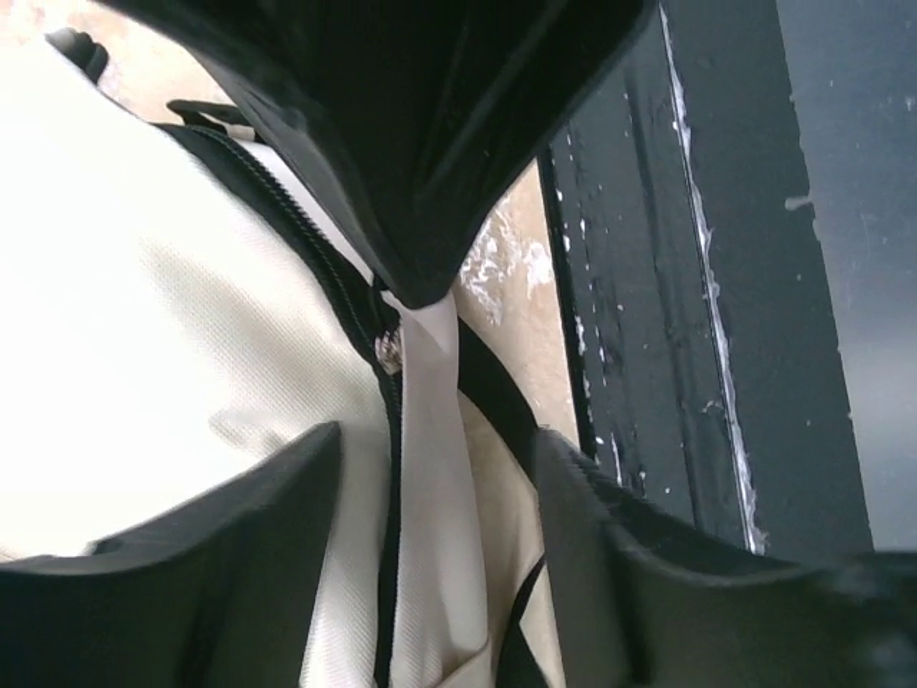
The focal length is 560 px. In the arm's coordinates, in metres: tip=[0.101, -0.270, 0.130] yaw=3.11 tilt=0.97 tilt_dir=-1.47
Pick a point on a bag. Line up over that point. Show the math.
Bag: at (429, 432)
Spot straight below the gripper: (492, 428)
Offset right in the picture ≈ -0.006 m
Offset up in the picture ≈ 0.002 m
Picture right, in the arm's axes = (cos(yaw), sin(yaw)) = (cos(3.11), sin(3.11)) = (-1.000, 0.032)
Picture up, in the arm's axes = (-sin(yaw), cos(yaw)) = (-0.032, -1.000)
Move = offset right · picture right + offset up · picture up = -0.006 · (-1.000, 0.032) + 0.002 · (-0.032, -1.000) = (0.006, -0.002) m
New position = tip + move = (0.101, -0.270) + (0.006, -0.002) = (0.107, -0.272) m
Distance to move = √(0.006² + (-0.002)²) = 0.006 m
Already lined up (within 0.02 m)? 0.006 < 0.02, so yes
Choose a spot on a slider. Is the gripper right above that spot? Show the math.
Slider: at (384, 347)
Spot straight below the gripper: (492, 428)
Offset right in the picture ≈ -0.013 m
Offset up in the picture ≈ 0.025 m
Picture right, in the arm's axes = (cos(yaw), sin(yaw)) = (cos(3.11), sin(3.11)) = (-1.000, 0.032)
Picture up, in the arm's axes = (-sin(yaw), cos(yaw)) = (-0.032, -1.000)
Move = offset right · picture right + offset up · picture up = -0.013 · (-1.000, 0.032) + 0.025 · (-0.032, -1.000) = (0.012, -0.025) m
New position = tip + move = (0.101, -0.270) + (0.012, -0.025) = (0.113, -0.295) m
Distance to move = √(0.012² + (-0.025)²) = 0.028 m
Lined up (within 0.02 m)? 0.028 ≥ 0.02, so no
